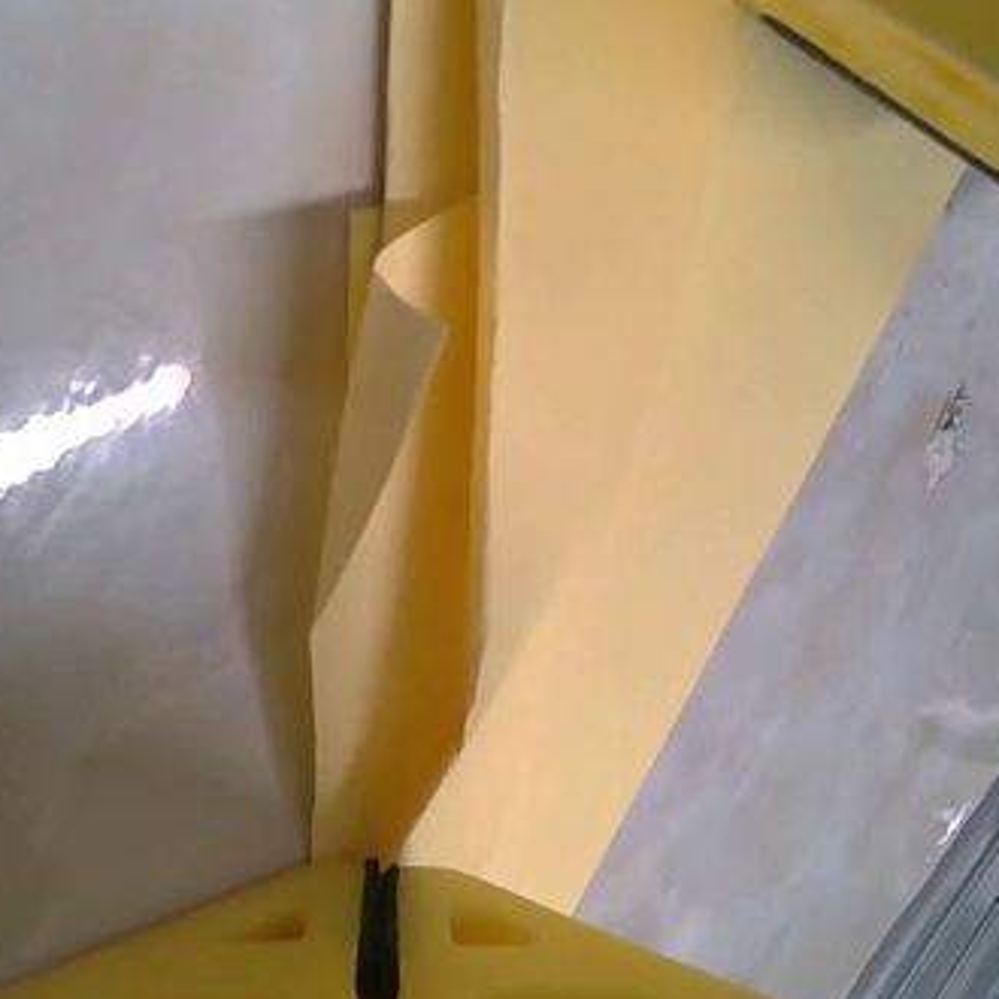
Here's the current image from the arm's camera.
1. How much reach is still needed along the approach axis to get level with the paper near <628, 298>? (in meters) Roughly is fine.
About 0.02m
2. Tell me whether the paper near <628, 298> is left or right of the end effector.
Right
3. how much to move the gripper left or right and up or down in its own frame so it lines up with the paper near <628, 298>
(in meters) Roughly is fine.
Right by 0.02m, up by 0.04m
